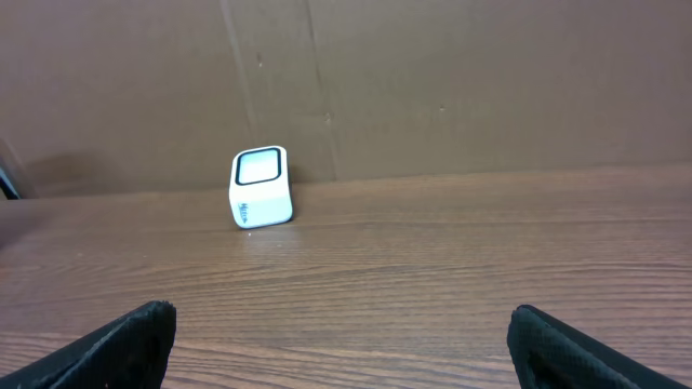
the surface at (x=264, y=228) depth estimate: 20.7 in
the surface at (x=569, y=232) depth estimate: 16.3 in
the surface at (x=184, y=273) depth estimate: 17.7 in
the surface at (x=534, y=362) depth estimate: 3.2 in
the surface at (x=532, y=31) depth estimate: 19.4 in
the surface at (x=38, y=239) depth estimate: 23.8 in
